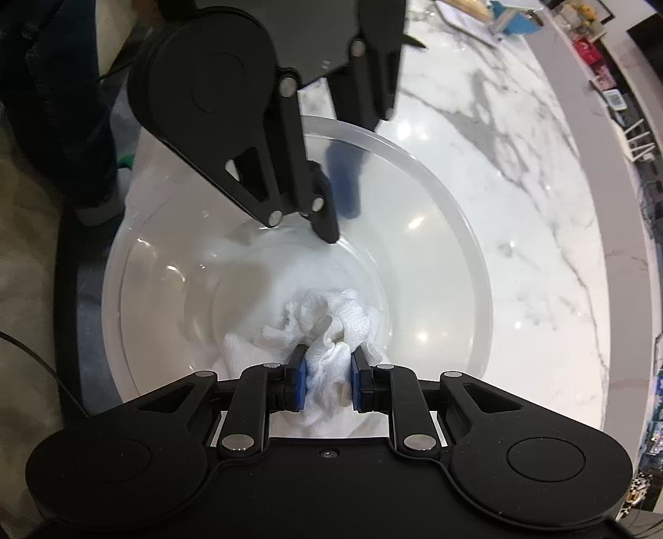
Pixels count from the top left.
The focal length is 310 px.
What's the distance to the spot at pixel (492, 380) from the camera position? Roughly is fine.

23 cm

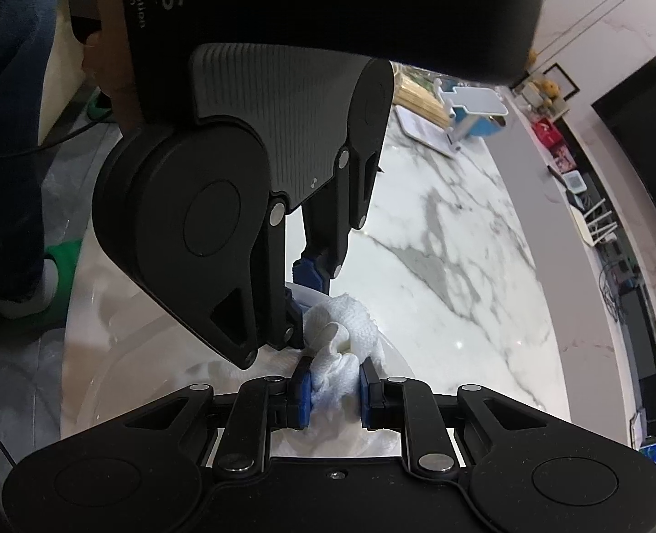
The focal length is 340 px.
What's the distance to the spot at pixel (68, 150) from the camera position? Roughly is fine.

58 cm

